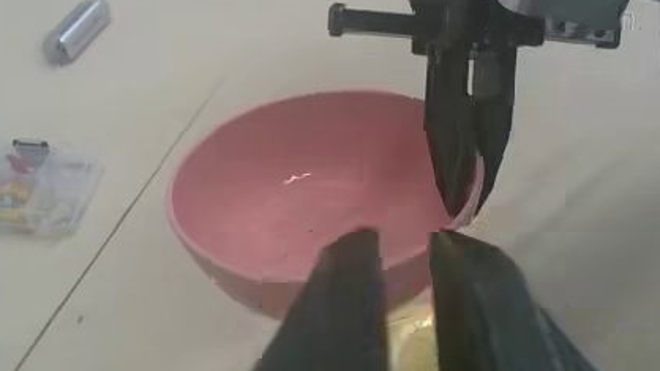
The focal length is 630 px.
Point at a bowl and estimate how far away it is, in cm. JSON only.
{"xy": [302, 171], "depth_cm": 28.9}
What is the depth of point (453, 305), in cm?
7.6
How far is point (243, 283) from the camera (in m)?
0.206
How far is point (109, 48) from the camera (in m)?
0.571
